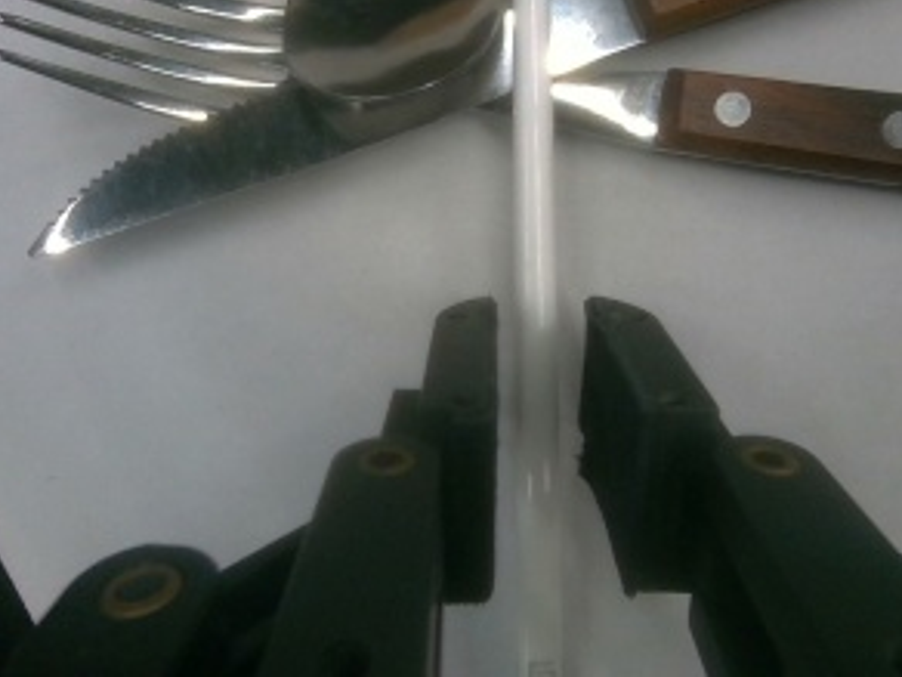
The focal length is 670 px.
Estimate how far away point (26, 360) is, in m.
0.121
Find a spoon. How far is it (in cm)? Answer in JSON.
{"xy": [393, 35], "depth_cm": 9.5}
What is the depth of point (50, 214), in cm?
12.2
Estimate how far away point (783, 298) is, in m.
0.116
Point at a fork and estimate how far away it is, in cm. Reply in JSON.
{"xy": [251, 20], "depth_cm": 11.8}
